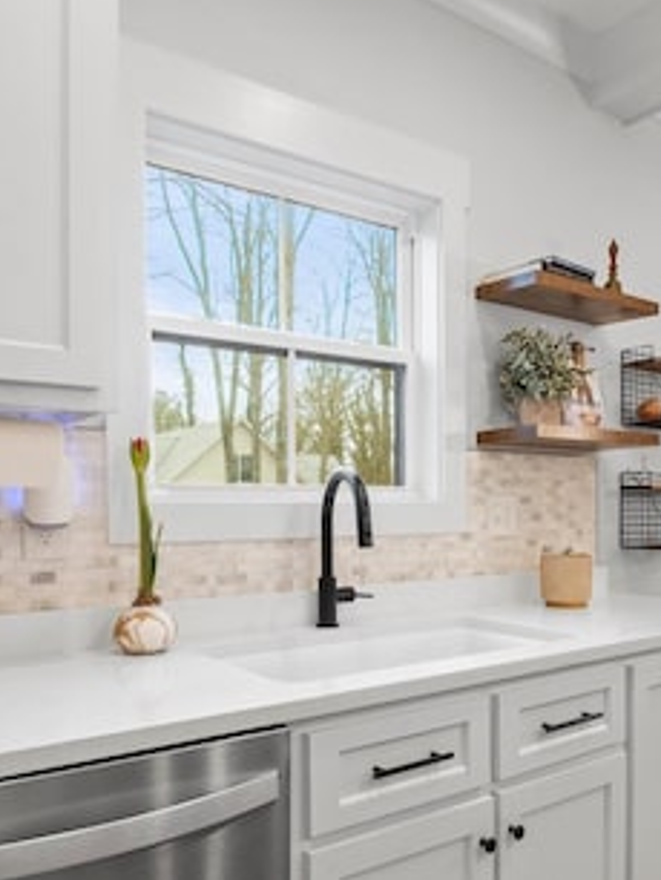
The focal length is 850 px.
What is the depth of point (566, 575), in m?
2.482
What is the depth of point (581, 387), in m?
2.581
